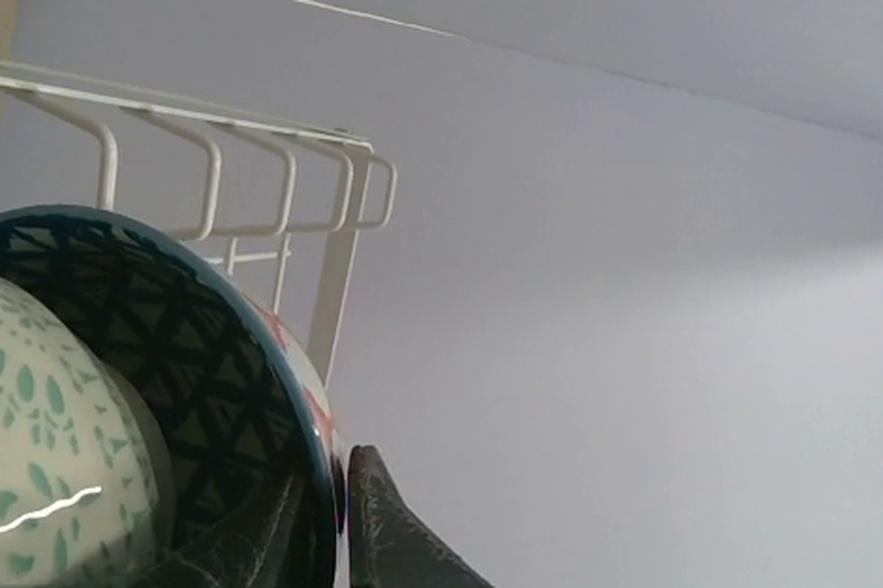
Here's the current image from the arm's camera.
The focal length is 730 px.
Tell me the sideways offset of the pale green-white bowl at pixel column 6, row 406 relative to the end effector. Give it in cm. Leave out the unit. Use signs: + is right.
-4.0
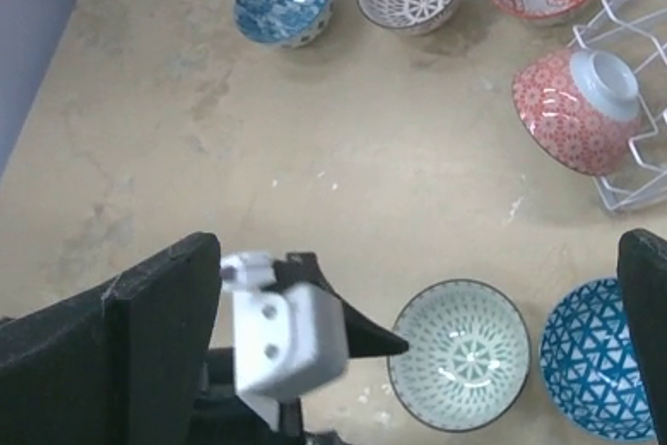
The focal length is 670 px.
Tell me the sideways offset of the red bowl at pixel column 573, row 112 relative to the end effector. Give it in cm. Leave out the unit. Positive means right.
11.6
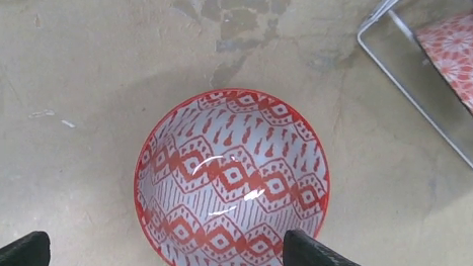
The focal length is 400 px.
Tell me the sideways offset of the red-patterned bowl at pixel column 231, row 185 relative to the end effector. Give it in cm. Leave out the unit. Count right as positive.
4.0
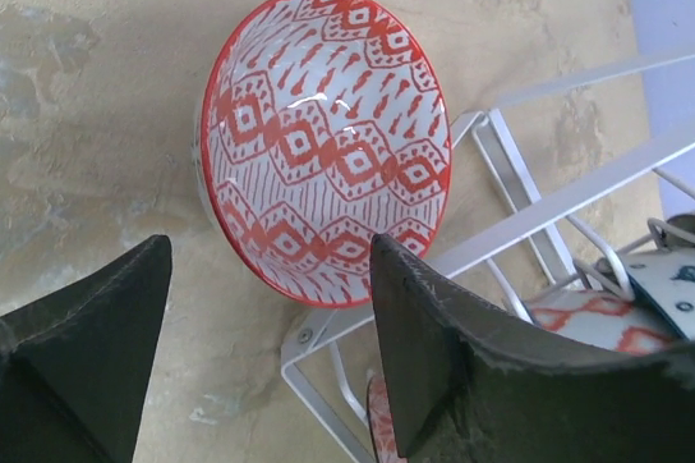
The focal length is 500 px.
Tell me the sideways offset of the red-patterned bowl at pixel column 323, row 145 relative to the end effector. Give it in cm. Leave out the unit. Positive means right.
2.1
